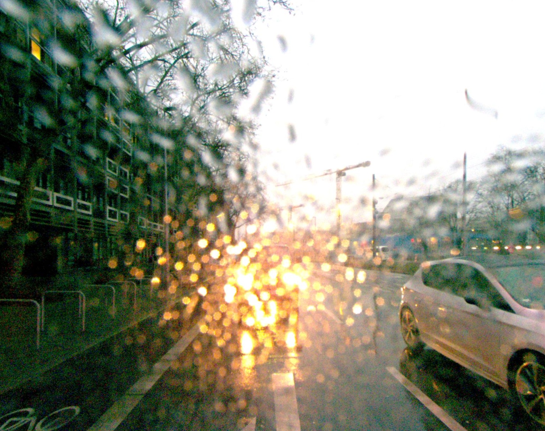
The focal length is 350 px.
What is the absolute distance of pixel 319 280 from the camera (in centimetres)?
2056

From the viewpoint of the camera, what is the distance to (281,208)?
63578 millimetres

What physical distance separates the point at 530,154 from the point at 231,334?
79834mm

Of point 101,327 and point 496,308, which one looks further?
point 101,327

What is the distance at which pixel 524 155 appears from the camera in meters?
69.6

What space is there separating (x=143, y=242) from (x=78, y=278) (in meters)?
17.3

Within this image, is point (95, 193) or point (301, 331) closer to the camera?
point (301, 331)

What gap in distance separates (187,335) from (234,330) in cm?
103

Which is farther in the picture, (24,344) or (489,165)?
(489,165)

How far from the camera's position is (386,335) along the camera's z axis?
21.8ft

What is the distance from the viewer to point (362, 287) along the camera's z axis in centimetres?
1587

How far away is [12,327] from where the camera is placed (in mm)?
8038

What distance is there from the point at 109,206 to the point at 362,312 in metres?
29.4

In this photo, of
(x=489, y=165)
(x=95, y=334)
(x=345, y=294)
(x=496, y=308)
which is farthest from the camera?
(x=489, y=165)

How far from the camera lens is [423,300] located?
5001 mm

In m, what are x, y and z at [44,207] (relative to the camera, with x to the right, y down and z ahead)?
(-14.23, -0.39, 22.49)

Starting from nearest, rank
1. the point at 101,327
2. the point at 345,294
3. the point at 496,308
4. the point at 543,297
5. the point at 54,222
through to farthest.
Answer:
1. the point at 543,297
2. the point at 496,308
3. the point at 101,327
4. the point at 345,294
5. the point at 54,222

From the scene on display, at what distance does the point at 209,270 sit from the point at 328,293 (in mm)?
24015

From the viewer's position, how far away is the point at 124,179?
3292 centimetres

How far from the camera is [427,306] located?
188 inches

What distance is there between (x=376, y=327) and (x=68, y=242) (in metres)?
24.2

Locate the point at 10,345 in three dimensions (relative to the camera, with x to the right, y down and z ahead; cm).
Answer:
(-504, 252, 658)

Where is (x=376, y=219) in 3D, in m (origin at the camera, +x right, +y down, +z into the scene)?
(9.87, 0.49, 33.19)
